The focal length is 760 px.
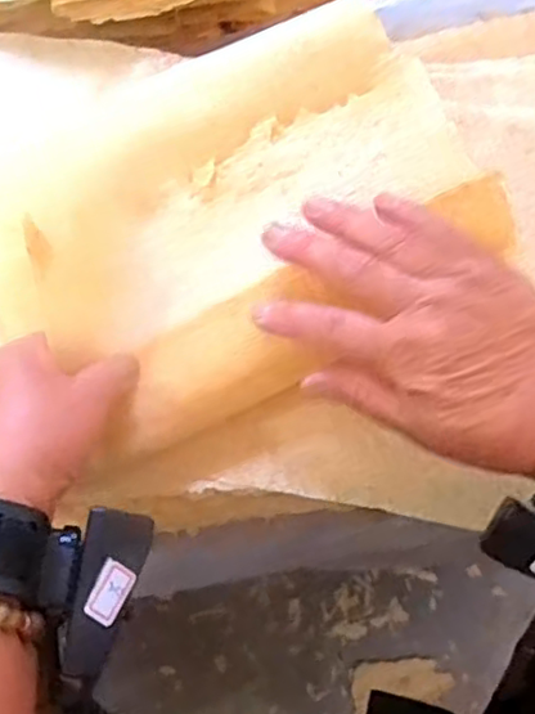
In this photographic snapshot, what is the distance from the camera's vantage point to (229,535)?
1.696ft

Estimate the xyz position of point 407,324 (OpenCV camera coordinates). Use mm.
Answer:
(64, -15, 352)

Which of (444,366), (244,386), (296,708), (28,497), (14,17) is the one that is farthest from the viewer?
(296,708)

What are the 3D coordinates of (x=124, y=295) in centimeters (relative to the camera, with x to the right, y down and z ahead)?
(-8.2, -3.5, 42.7)

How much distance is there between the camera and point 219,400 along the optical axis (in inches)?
15.90

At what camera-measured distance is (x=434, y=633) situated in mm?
940

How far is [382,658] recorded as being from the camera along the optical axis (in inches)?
36.61

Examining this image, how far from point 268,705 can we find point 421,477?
60.6cm

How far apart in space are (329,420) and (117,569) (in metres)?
0.149

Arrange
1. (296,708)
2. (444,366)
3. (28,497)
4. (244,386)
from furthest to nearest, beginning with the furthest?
(296,708) → (244,386) → (444,366) → (28,497)

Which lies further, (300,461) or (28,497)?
(300,461)

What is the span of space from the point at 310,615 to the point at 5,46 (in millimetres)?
720

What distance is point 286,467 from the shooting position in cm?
41.9

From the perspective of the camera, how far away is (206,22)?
585mm

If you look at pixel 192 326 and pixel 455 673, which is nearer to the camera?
pixel 192 326

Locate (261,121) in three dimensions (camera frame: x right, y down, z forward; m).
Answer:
(-0.003, -0.132, 0.424)

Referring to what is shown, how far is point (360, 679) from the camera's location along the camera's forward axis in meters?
0.914

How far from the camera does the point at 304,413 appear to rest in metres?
0.422

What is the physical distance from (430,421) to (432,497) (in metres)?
0.083

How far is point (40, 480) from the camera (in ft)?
1.043

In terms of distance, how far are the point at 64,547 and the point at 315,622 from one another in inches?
26.51

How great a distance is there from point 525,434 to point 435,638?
2.221 feet

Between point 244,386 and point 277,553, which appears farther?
point 277,553
